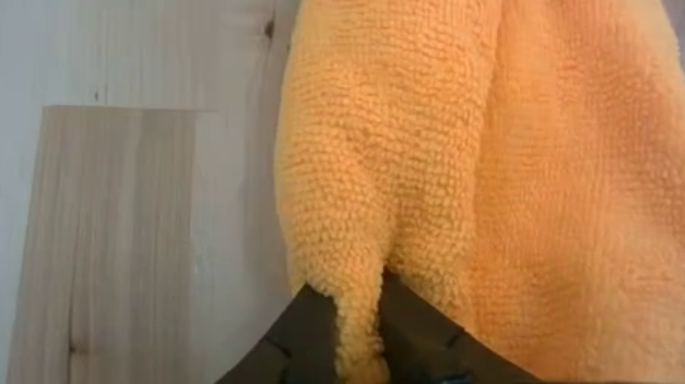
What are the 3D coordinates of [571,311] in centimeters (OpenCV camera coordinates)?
(4.8, 2.5, 10.7)

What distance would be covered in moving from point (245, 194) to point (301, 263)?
0.03 metres

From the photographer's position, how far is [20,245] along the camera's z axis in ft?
0.34

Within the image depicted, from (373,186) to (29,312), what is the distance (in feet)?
0.26

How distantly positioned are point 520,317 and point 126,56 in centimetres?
11.2

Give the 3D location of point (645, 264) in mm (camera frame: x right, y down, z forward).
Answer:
(64, 16, 109)

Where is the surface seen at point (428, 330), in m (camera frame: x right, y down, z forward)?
(0.013, 0.022, 0.078)

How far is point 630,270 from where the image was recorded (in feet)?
0.35

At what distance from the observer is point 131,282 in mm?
106

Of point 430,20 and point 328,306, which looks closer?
point 328,306

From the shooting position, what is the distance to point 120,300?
4.11 inches

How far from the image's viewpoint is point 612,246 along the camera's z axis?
0.361ft

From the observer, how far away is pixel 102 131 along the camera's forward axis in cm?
11.3

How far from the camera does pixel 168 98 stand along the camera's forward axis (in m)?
0.12

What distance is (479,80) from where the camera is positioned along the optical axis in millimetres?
111

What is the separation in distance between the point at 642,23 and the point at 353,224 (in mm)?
91

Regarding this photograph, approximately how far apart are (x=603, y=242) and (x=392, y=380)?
58 millimetres

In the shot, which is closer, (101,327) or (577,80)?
(101,327)

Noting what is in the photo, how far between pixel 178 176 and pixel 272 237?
0.03 m

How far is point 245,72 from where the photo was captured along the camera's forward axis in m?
0.12
